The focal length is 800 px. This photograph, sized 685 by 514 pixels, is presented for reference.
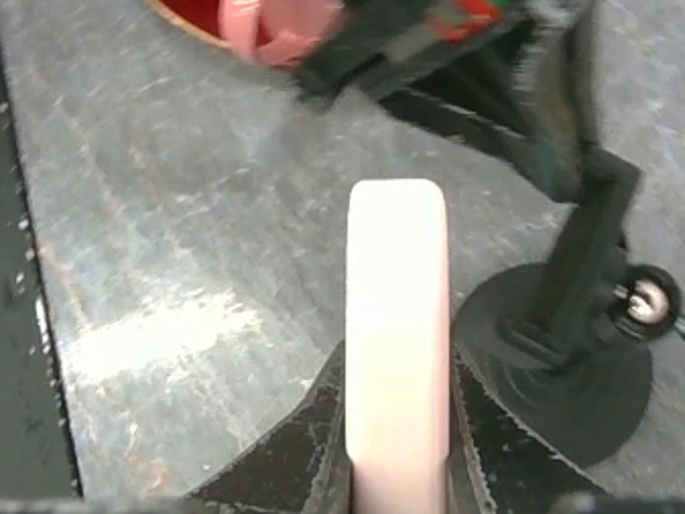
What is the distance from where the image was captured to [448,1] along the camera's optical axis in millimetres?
167

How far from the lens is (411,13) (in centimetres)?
17.7

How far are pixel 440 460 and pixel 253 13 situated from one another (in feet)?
1.04

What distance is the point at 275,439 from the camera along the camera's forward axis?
0.10 metres

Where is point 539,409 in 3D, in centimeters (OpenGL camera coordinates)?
(10.2, -7.9, -40.4)

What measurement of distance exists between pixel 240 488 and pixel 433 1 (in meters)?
0.12

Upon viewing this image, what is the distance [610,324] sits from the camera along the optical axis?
0.26 meters

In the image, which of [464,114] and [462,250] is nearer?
[464,114]

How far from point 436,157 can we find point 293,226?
0.302 ft

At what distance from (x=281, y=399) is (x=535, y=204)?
18.0cm

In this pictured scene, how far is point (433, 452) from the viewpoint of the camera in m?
0.09

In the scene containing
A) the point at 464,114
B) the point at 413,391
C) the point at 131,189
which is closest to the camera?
the point at 413,391

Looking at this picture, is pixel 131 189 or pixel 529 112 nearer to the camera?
pixel 529 112

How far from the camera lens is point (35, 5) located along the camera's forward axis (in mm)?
507

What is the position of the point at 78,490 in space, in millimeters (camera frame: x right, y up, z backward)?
(-135, -120, -422)

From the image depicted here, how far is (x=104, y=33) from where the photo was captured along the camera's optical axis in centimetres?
49.8

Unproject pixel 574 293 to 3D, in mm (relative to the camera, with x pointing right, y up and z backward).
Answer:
(74, -12, -246)

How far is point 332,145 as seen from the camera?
0.47m

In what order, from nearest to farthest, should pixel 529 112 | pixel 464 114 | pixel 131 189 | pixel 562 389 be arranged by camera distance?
pixel 529 112, pixel 464 114, pixel 562 389, pixel 131 189

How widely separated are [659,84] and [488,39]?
0.32m

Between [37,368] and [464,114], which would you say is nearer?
[464,114]

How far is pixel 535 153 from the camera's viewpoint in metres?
0.25

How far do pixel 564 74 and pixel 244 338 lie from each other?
26.8cm
